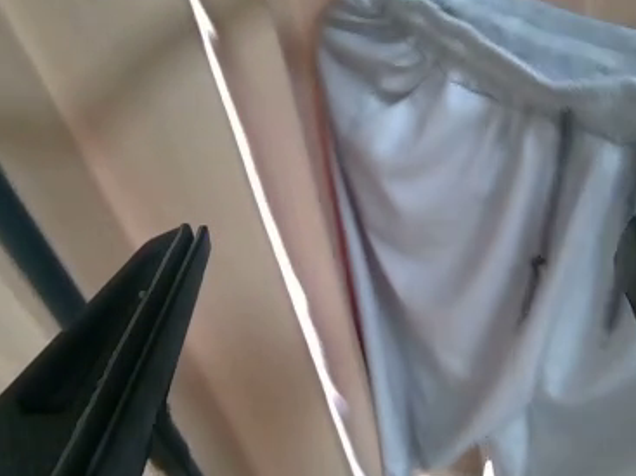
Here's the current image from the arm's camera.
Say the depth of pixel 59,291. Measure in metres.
I'd say 0.308 m.

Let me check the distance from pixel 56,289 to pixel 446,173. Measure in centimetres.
27.4 cm

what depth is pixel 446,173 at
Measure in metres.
The depth is 0.427 m.

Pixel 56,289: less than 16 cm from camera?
no

